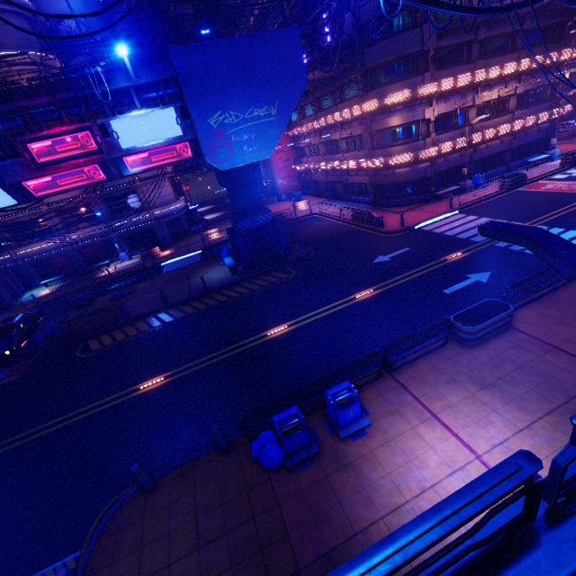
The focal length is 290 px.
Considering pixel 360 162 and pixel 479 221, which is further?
pixel 360 162

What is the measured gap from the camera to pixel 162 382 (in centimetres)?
1298

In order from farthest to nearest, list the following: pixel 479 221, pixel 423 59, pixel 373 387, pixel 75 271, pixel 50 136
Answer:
pixel 75 271 → pixel 423 59 → pixel 479 221 → pixel 50 136 → pixel 373 387

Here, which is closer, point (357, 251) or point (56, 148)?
point (56, 148)

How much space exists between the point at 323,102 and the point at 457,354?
3307 centimetres

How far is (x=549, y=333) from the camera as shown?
396 inches

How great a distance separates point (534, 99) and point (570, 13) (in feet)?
20.9

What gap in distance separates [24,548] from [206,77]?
20.2 metres

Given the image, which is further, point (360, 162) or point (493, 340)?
point (360, 162)

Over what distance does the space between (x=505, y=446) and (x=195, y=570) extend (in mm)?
7946

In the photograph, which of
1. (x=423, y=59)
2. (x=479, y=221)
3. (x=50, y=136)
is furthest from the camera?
(x=423, y=59)

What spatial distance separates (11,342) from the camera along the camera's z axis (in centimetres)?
1866

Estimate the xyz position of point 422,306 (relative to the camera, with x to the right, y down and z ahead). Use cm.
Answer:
(628, 86, 1345)

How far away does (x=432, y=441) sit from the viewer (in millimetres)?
7770

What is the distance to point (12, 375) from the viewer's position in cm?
1683

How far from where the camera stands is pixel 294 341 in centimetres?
1338

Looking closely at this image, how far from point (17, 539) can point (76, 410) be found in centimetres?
503

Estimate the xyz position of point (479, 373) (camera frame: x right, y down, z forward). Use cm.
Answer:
(618, 275, 931)

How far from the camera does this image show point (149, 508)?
7977 mm

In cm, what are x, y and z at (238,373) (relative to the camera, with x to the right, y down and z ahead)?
(-210, 365, 1236)

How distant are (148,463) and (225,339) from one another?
20.9 feet

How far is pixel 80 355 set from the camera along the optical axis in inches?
673

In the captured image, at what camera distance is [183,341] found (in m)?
15.7
